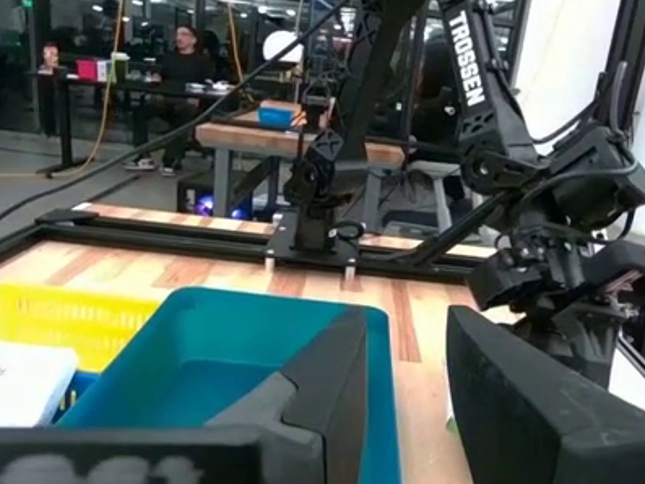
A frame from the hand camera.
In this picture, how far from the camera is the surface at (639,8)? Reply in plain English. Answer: The distance from the camera to the surface at (639,8) is 59.0cm.
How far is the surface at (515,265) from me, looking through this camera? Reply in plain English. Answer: As far as I can tell, the surface at (515,265) is 41.7cm from the camera.
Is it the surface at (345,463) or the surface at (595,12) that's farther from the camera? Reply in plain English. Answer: Between the surface at (345,463) and the surface at (595,12), the one lying at greater depth is the surface at (595,12).
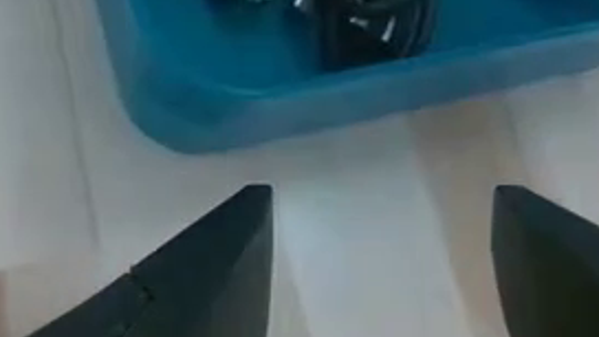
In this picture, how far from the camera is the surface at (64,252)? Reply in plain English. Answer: The distance from the camera to the surface at (64,252) is 16.9cm.
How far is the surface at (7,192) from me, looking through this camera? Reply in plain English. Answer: As far as I can tell, the surface at (7,192) is 16.8cm from the camera.
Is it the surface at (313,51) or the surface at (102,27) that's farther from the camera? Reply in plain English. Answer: Between the surface at (313,51) and the surface at (102,27), the one lying at greater depth is the surface at (313,51).
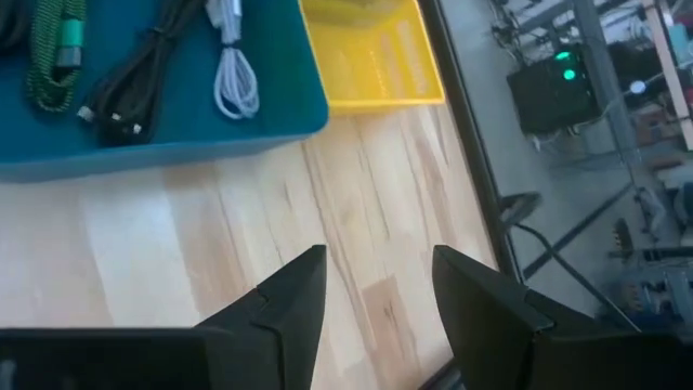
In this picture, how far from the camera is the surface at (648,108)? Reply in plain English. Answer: The distance from the camera to the surface at (648,108) is 250.1cm.
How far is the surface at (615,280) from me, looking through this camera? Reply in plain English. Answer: As far as I can tell, the surface at (615,280) is 336.3cm from the camera.
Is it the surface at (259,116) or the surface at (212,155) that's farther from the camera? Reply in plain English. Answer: Between the surface at (259,116) and the surface at (212,155), the one lying at greater depth is the surface at (259,116).
